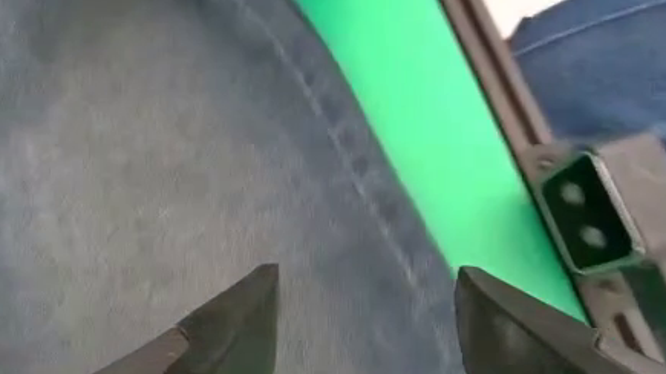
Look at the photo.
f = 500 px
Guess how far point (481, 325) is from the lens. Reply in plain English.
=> Measured from the camera, point (481, 325) is 0.088 metres away.
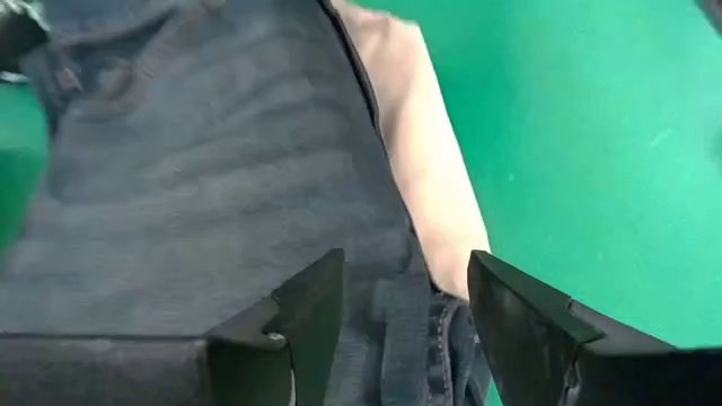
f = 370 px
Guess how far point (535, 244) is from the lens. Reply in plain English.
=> Measured from the camera, point (535, 244) is 0.225 metres away.
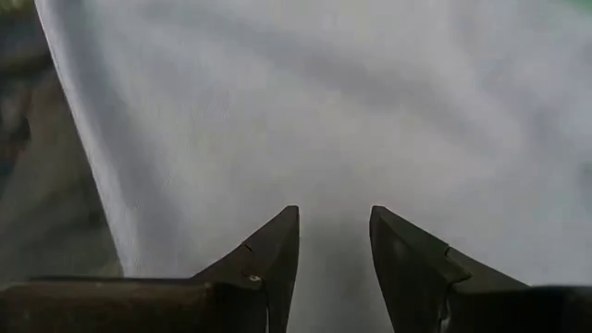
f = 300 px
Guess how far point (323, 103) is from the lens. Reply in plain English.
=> Measured from the camera, point (323, 103) is 0.177 metres away.
